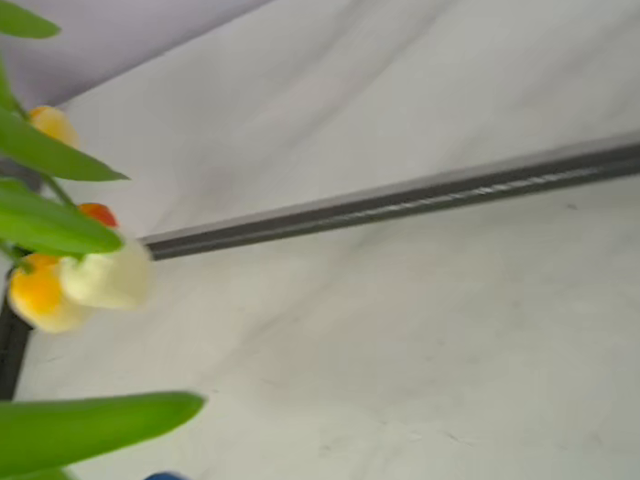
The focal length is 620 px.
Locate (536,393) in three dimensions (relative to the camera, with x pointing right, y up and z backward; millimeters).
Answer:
(86, -60, -314)

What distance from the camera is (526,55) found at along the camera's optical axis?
1.242ft

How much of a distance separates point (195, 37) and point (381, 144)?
0.263m

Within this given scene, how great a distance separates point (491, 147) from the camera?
1.208 ft

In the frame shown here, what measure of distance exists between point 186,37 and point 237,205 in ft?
0.729

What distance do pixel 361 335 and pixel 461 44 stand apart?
0.571 feet

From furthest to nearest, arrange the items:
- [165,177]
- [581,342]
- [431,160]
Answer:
[165,177] → [431,160] → [581,342]

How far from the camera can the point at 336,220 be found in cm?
38.9

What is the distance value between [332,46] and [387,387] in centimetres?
22.6

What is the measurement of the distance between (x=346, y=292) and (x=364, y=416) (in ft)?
0.209

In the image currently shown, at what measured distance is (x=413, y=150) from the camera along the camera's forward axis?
0.389m

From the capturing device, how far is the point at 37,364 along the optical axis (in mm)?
480

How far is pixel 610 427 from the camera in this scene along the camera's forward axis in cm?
29.9

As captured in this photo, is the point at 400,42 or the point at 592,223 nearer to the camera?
the point at 592,223

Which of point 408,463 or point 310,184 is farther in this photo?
point 310,184

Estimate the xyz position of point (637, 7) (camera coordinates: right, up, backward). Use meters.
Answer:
(0.150, 0.111, -0.360)

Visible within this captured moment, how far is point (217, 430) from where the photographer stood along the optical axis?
378 millimetres

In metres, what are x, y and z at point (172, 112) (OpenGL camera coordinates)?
(-0.127, 0.103, -0.516)

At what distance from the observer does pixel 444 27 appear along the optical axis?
411 millimetres

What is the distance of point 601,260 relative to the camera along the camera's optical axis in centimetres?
32.4

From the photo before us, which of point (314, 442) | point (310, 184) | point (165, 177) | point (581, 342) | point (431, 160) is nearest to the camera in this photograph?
point (581, 342)

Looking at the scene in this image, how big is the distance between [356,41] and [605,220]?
191 millimetres

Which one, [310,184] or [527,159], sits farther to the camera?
[310,184]
